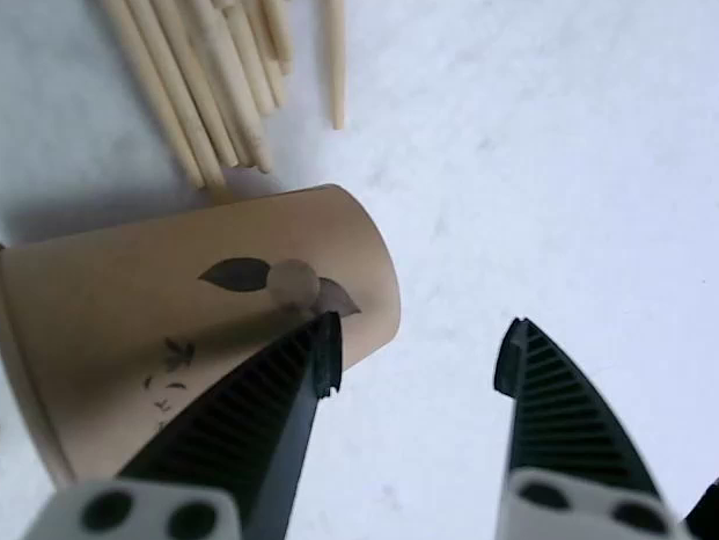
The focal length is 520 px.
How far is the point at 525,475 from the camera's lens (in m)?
0.08

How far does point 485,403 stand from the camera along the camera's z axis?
26.7 centimetres

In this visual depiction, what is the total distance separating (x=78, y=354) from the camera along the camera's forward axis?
0.341 feet

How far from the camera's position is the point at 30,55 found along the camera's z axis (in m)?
0.13

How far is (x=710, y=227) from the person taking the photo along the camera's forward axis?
31.8 cm

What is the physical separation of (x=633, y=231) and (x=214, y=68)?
0.765ft

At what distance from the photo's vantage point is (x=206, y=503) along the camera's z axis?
0.07 m

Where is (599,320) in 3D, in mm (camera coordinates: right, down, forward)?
(132, 28, 292)

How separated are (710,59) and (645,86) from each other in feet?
0.17

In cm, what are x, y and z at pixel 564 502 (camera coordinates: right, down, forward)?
(2.9, 3.3, 7.6)

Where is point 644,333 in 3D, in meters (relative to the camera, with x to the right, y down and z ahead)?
(0.171, 0.038, 0.319)

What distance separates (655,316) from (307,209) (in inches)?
10.49

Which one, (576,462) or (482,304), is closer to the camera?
(576,462)

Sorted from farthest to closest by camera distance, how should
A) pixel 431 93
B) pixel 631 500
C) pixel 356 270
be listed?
1. pixel 431 93
2. pixel 356 270
3. pixel 631 500

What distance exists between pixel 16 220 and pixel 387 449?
174 millimetres

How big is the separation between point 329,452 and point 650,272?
0.21 meters

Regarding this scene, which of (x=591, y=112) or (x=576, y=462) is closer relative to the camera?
(x=576, y=462)

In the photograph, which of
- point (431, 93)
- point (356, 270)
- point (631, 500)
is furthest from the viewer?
point (431, 93)

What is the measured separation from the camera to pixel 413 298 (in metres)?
0.22

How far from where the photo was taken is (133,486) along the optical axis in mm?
77

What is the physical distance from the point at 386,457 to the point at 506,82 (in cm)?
17.0

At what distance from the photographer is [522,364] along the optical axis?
0.373 ft
